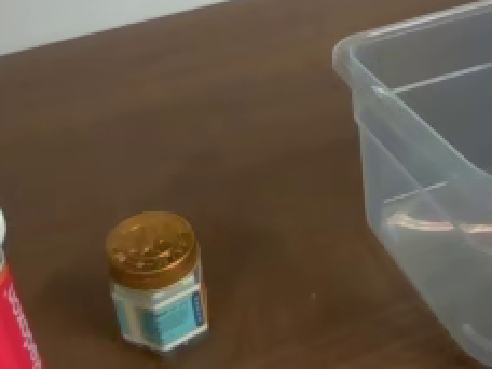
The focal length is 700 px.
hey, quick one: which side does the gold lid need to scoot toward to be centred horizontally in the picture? right
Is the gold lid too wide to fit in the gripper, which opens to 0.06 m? no
